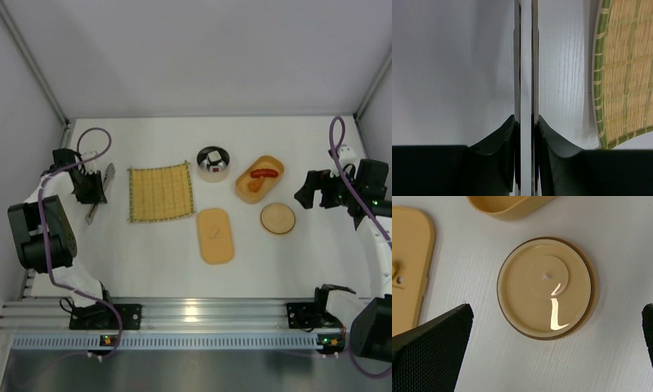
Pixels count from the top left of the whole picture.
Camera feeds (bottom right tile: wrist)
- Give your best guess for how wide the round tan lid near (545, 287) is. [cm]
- 10.7 cm
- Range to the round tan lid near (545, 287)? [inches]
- 12.0 in
